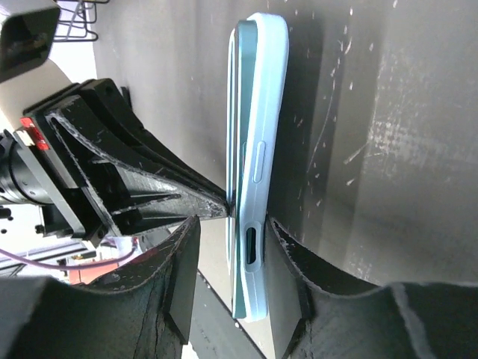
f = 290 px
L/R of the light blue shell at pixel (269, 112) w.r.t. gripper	right
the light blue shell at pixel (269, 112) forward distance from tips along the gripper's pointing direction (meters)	0.017
